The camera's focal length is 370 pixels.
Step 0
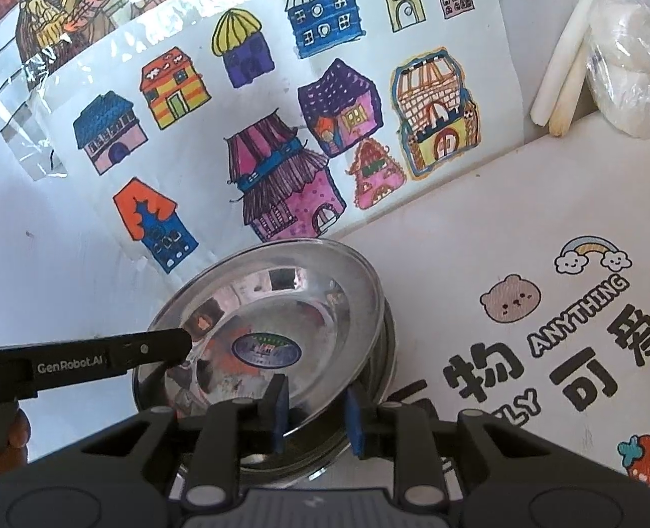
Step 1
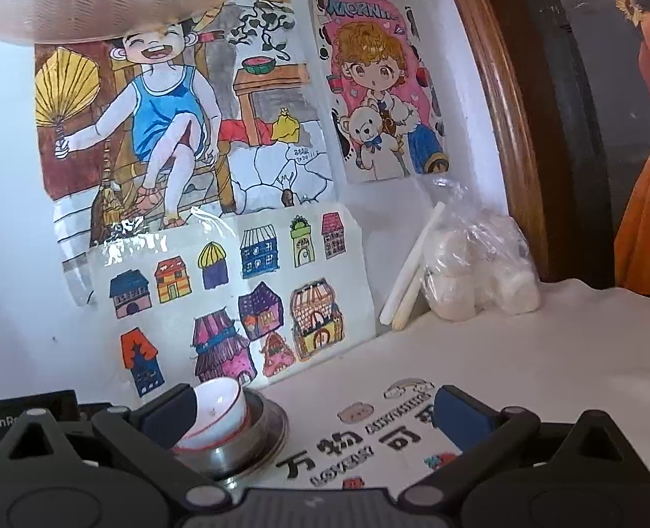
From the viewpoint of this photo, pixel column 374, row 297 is 22.7 inches away.
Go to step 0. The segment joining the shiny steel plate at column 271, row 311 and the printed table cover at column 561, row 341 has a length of 6.7 inches.
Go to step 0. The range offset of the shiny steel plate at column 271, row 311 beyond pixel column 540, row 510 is 6.8 inches.
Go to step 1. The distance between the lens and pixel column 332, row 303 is 20.9 inches.
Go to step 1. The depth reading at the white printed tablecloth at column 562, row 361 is 14.7 inches.
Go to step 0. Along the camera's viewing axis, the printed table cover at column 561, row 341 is 6.9 inches out.
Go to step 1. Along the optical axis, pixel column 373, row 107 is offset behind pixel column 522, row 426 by 19.6 inches.
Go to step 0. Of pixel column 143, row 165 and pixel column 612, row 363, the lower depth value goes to pixel column 612, row 363.
